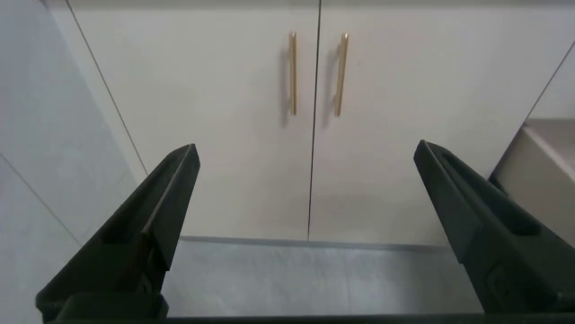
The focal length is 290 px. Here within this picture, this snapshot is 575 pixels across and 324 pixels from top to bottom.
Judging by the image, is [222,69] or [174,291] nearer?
[222,69]

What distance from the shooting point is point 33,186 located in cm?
44.8

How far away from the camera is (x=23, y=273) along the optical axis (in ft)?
1.435

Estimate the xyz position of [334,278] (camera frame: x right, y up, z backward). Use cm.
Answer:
(14.5, -33.9, -88.3)

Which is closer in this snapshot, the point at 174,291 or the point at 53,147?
the point at 53,147

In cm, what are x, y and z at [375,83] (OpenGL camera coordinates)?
(15.3, 14.7, -50.2)

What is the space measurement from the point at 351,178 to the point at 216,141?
0.314m

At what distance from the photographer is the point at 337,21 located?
1.433ft

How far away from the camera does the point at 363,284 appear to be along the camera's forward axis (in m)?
0.867

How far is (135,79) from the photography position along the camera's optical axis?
20.80 inches

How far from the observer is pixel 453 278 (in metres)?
0.873

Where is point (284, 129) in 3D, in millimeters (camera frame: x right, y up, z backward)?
(-6, 77, -583)

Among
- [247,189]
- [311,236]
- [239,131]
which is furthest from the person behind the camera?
[311,236]

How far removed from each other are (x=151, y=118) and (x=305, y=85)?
31.9cm

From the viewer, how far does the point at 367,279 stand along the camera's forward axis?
87.7cm

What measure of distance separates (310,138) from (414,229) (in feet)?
1.369

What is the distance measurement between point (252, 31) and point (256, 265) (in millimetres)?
701

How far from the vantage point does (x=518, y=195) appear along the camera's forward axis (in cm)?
55.9

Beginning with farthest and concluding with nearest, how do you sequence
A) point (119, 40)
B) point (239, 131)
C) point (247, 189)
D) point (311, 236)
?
point (311, 236) → point (247, 189) → point (239, 131) → point (119, 40)

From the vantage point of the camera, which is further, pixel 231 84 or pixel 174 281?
pixel 174 281

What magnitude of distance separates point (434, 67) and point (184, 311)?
85.7 centimetres

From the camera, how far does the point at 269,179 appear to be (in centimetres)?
68.5

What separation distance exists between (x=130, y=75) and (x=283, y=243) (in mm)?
661
